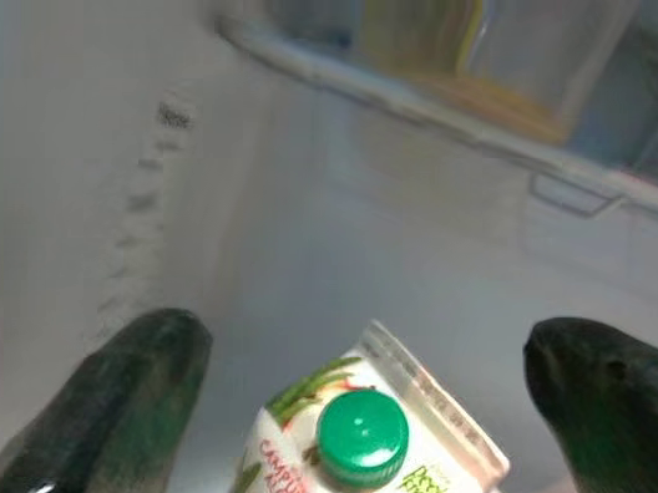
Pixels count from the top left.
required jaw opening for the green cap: 0.024 meters
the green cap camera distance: 0.139 meters
